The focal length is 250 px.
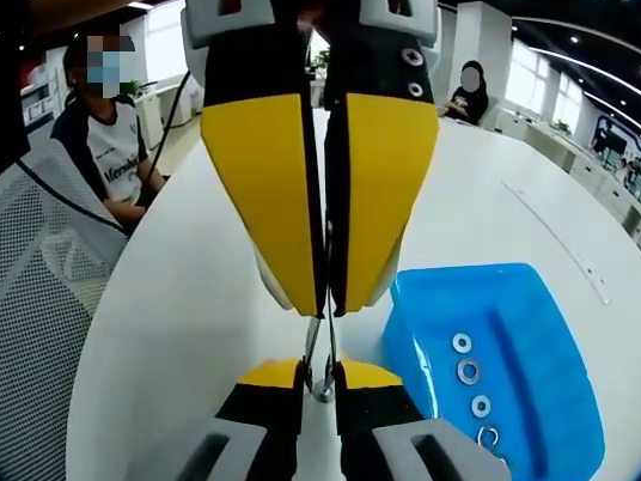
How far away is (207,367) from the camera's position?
13.5 centimetres

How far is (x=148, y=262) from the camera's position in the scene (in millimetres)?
200

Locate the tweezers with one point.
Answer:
(313,340)

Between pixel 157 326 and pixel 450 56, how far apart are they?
4.601 metres

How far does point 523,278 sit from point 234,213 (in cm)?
27.5

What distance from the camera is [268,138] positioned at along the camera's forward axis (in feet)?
0.143

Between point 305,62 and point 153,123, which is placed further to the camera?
point 153,123

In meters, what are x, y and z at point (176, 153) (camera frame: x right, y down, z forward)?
(-1.632, -0.994, 2.420)

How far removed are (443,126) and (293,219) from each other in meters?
0.799

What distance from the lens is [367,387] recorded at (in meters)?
0.077

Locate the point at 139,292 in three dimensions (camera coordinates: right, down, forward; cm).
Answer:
(-15.6, 4.3, 17.4)

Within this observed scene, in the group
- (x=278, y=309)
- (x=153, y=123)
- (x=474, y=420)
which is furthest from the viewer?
(x=153, y=123)

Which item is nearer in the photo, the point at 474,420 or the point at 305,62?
the point at 305,62

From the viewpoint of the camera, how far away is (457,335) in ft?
0.503

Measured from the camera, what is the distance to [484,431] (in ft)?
0.320

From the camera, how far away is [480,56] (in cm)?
252.0

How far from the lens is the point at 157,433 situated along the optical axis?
0.094m

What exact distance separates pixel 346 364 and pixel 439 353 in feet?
0.292
